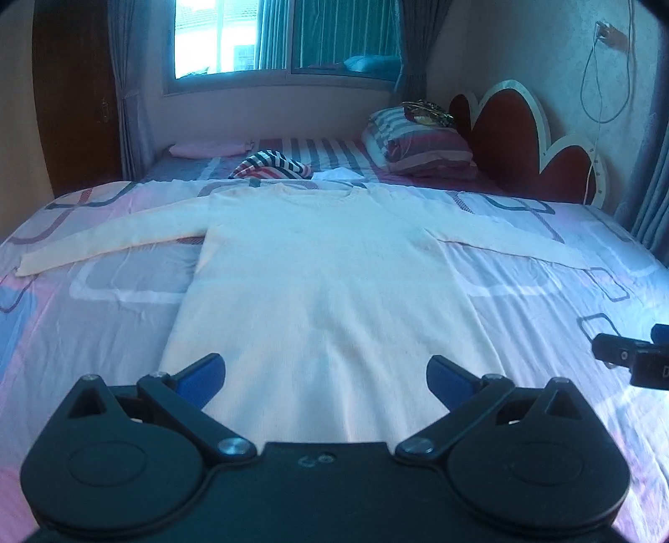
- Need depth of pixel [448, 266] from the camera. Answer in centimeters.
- Pixel [448, 266] sits about 45.2 cm away.
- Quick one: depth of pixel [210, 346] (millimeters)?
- It's roughly 310 mm from the lens.
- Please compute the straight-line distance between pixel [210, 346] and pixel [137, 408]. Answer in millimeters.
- Just about 236 mm.
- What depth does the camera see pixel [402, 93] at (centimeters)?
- The camera is 181.5 cm from pixel [402, 93].
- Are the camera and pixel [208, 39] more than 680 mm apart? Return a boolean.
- True
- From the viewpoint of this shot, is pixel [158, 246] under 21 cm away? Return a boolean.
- False
